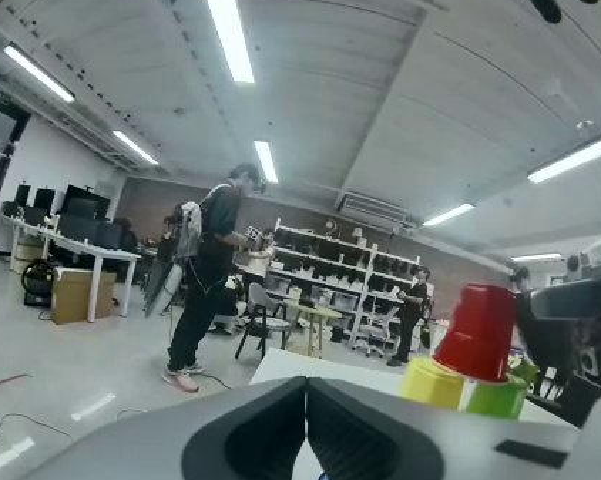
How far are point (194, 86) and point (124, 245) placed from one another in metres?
2.062

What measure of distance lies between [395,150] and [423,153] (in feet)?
1.215

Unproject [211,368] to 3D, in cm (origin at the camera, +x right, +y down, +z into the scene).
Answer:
(-81.1, 112.6, 163.1)

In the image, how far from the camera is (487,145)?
76.50 inches

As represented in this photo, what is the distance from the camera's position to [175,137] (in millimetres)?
3514

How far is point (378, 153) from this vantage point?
2855 millimetres

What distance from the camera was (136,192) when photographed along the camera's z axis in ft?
15.371

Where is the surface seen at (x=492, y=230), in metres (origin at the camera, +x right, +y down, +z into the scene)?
(3.848, -0.338, 3.534)

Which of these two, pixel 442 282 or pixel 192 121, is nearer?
pixel 192 121

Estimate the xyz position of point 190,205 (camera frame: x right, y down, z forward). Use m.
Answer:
(-0.711, -0.236, 1.323)

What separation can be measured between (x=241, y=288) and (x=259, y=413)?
2.802 meters

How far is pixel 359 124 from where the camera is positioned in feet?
8.069

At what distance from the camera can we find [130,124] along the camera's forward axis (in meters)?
3.149

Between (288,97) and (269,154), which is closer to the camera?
(288,97)

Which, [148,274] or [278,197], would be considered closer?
[148,274]

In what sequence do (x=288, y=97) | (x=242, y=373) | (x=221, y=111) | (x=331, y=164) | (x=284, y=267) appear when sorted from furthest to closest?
1. (x=284, y=267)
2. (x=331, y=164)
3. (x=221, y=111)
4. (x=288, y=97)
5. (x=242, y=373)

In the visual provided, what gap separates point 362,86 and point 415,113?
0.613m

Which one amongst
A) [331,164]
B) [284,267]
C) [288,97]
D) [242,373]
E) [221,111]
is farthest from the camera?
[284,267]

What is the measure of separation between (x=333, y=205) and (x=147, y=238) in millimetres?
4271

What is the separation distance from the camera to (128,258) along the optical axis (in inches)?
80.99

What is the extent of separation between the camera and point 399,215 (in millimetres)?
4208

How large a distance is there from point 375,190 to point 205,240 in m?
3.375

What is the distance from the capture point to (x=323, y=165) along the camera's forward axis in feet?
11.908
